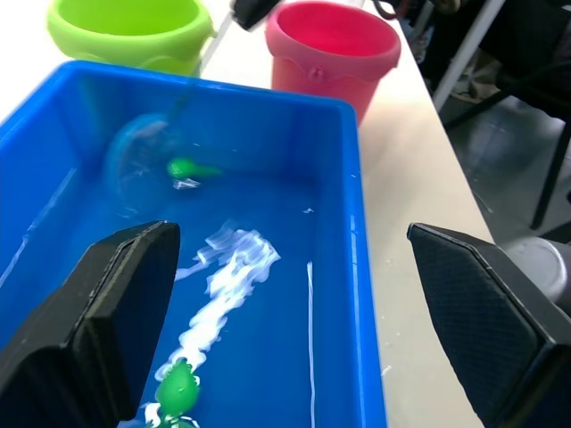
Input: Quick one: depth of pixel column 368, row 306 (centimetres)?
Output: Pixel column 368, row 306 sits about 14.0 cm away.
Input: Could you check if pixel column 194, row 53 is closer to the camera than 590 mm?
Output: yes
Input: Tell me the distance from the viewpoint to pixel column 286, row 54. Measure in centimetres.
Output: It's roughly 23.9 cm from the lens.
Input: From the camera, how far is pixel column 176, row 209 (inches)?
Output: It's roughly 9.1 in from the lens.
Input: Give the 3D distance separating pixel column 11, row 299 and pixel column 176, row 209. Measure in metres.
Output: It comes to 0.100 m.
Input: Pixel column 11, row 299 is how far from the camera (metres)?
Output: Estimated at 0.180 m.
